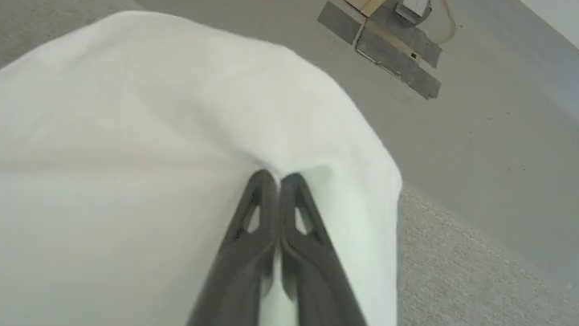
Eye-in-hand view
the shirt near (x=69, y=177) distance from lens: 5.1 inches
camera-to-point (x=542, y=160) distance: 32.1 inches
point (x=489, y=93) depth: 31.4 inches
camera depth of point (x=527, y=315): 8.6 inches
